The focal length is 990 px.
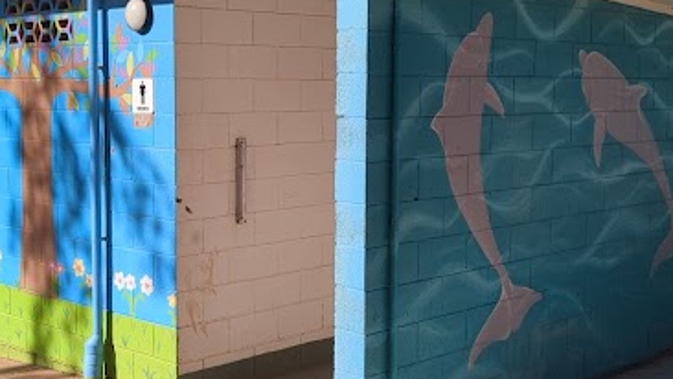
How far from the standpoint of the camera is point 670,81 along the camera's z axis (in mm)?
7796

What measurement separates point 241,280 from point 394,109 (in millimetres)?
1934

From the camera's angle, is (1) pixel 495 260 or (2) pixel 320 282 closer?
(1) pixel 495 260

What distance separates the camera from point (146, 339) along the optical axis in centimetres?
615

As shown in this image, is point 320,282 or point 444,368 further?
point 320,282

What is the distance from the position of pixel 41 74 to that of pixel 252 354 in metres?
2.35

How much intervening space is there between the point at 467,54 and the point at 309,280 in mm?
2179

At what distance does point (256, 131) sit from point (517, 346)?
211cm

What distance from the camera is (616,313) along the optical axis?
718 cm

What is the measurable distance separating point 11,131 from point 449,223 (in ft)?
10.7

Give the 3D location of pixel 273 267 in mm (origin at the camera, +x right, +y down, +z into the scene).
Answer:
(-429, 521, 6654)

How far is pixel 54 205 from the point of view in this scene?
658 centimetres

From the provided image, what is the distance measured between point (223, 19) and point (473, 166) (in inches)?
70.7

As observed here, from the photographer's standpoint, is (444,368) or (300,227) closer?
(444,368)

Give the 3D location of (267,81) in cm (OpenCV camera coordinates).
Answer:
(-46, -71, 649)

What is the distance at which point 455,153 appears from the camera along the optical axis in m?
5.46

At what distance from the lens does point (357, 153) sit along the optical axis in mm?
4925

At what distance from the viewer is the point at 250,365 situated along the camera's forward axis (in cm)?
656

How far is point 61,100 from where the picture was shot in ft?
21.2

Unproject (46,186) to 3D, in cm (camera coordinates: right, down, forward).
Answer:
(-196, -2, 660)

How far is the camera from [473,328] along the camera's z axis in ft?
18.8
